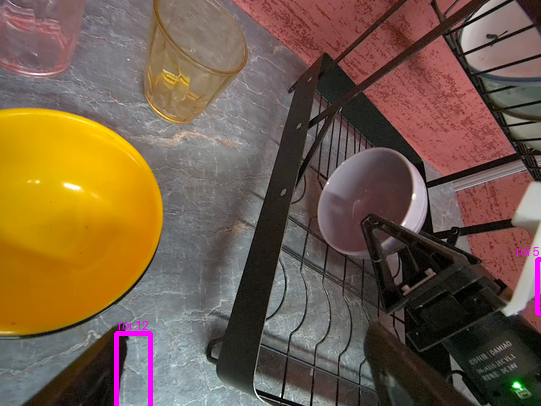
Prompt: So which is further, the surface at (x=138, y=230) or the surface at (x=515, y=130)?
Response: The surface at (x=515, y=130)

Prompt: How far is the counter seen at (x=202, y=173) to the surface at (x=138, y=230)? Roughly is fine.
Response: 116 mm

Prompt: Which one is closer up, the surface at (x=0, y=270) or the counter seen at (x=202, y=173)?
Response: The surface at (x=0, y=270)

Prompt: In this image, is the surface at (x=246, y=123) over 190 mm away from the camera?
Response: Yes

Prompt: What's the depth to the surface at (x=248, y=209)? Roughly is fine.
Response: 283 mm

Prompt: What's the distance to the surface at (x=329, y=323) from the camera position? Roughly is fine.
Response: 308 mm

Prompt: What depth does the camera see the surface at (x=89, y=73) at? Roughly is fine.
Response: 212 mm

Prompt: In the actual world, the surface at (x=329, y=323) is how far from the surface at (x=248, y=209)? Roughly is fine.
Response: 165 mm

